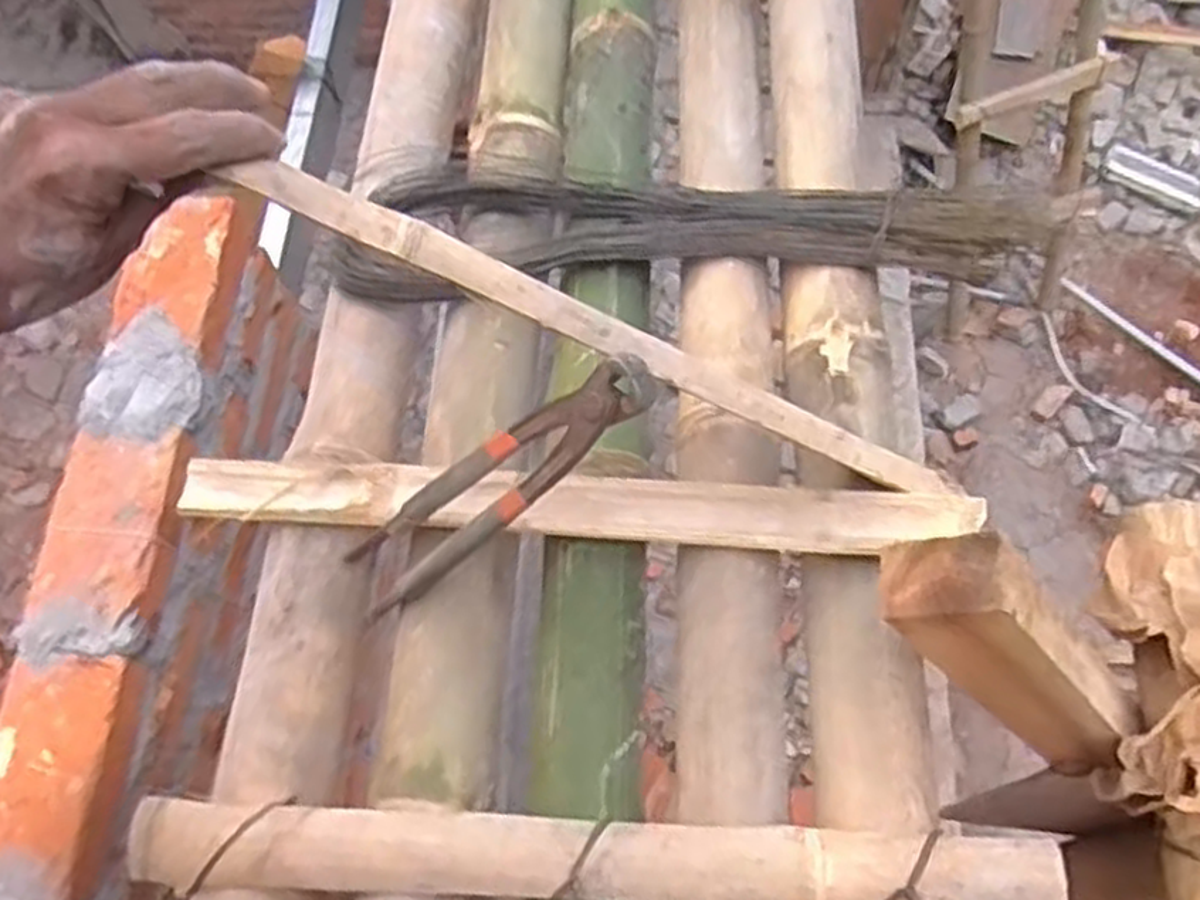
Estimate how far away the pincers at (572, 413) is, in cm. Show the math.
Edges: (370, 613), (655, 379)
Actual size ≈ 19.1 cm
Size in the image = √((655 - 370)² + (613 - 379)²) = 369 px
Focal length ≈ 1030 px
Depth = focal length · actual size / size in the image = 1030 · 19.1 / 369 = 53.3 cm
